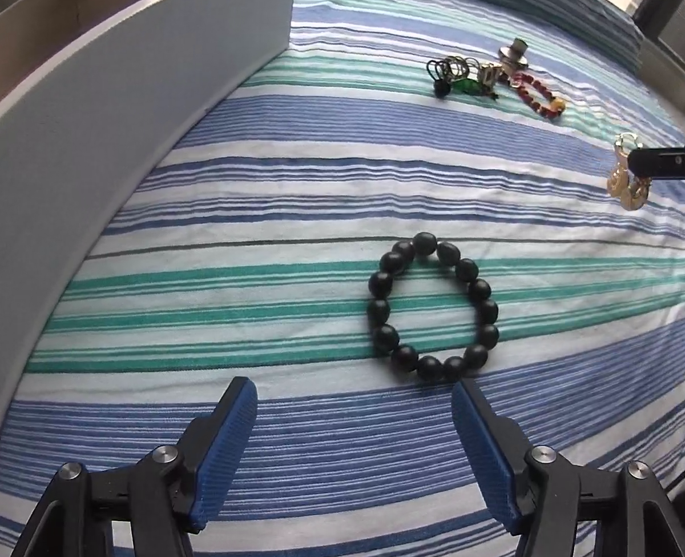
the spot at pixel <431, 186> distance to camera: 20.4 centimetres
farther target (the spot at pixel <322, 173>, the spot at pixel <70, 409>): the spot at pixel <322, 173>
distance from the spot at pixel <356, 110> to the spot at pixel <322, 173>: 7.0 centimetres
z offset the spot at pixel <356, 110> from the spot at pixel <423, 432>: 8.7 centimetres
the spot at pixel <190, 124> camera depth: 19.5 centimetres
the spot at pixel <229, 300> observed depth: 15.5 centimetres
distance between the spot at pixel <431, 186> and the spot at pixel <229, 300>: 13.4 centimetres
